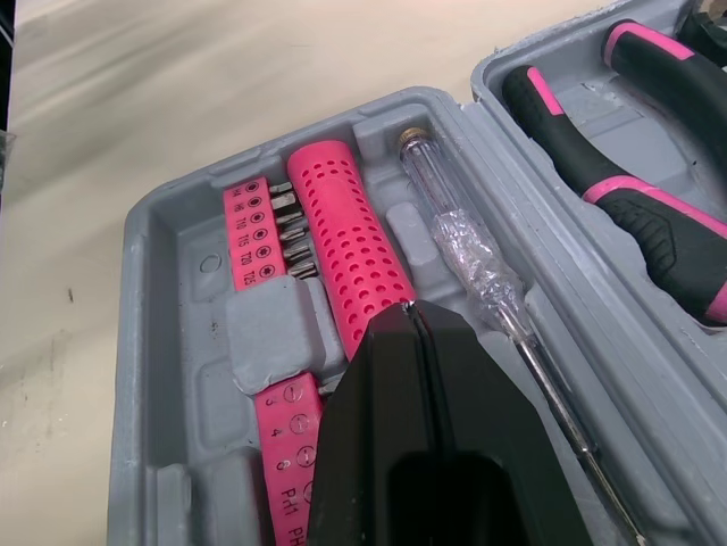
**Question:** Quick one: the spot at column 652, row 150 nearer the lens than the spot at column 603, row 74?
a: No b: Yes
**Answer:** b

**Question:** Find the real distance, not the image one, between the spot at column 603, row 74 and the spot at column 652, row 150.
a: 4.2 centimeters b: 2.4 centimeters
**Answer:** a

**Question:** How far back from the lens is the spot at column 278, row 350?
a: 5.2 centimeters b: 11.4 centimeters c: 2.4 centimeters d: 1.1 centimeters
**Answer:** b

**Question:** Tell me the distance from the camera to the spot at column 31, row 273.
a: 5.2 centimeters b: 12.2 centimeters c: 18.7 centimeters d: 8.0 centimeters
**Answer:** c

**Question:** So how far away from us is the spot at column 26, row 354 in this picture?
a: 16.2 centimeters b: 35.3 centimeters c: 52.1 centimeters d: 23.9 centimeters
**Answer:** a

